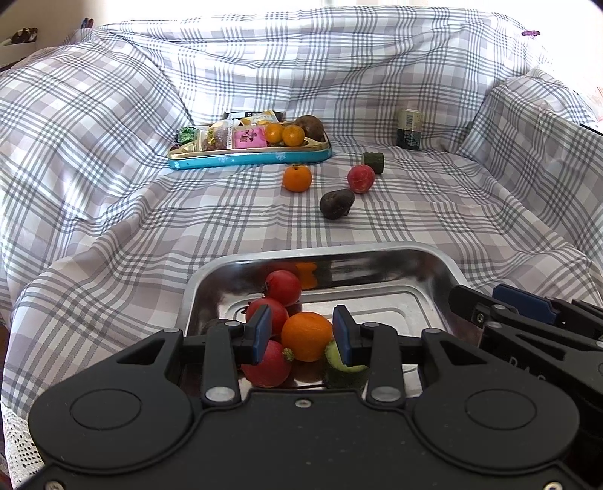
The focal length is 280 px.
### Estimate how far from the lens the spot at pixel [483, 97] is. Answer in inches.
approx. 19.5 in

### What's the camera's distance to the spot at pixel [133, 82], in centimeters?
approx. 43.9 cm

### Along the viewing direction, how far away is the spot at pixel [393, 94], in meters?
approx. 0.558 m

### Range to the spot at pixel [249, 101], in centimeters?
approx. 59.6 cm

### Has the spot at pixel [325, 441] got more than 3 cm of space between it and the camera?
yes

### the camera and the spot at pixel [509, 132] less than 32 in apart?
yes

